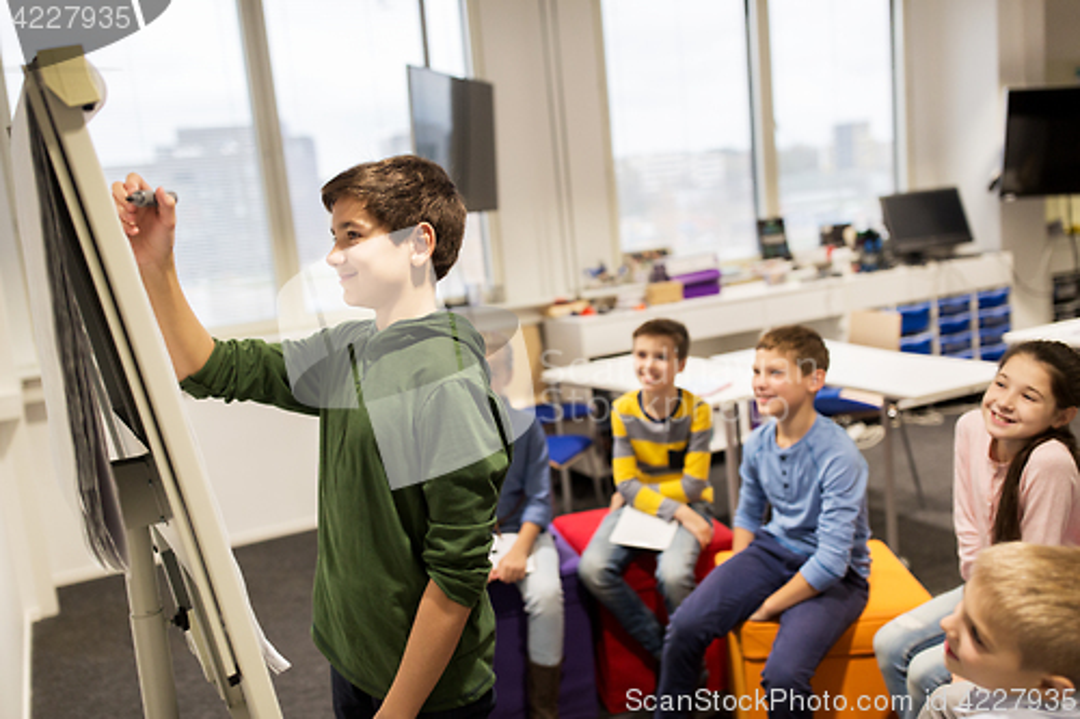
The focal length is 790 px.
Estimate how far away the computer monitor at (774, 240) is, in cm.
494.5
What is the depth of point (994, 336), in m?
4.83
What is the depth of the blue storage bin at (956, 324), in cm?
471.1
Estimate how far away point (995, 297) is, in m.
4.81
